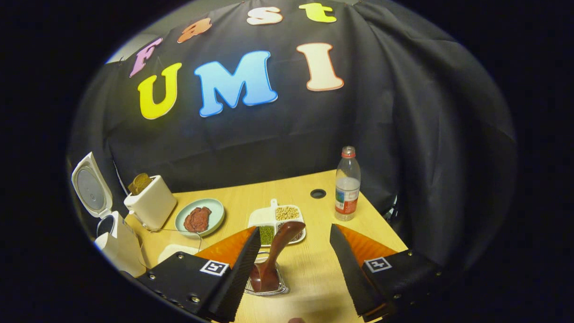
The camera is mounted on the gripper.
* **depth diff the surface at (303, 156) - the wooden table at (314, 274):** 18 inches.
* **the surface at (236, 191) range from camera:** 24 inches.
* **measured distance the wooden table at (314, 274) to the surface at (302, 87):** 28 inches.
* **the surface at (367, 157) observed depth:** 26 inches.
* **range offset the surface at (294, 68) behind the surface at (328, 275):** 13 inches.
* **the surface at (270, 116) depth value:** 24 inches.
